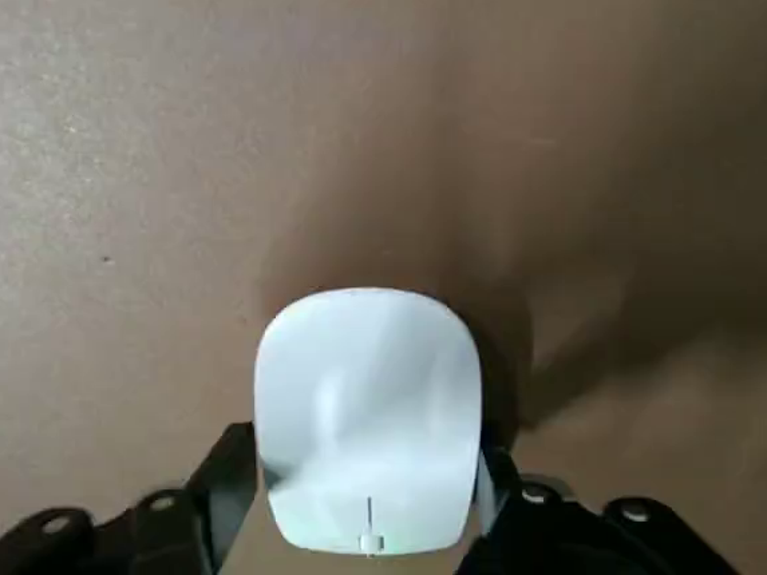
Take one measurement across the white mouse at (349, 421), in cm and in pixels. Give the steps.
Physical size ≈ 5.8 cm
Edges: (256, 421), (481, 421)
Size in pixels = 481 - 256 = 225 px
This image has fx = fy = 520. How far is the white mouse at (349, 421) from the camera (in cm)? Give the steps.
Depth = focal length × physical size / size in pixels = 520 × 5.8 / 225 = 13.4 cm
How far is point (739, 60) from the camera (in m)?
0.102
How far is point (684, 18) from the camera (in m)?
0.098
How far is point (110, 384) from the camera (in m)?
0.149
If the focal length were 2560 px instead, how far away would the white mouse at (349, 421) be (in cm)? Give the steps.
Depth = focal length × physical size / size in pixels = 2560 × 5.8 / 225 = 66.0 cm
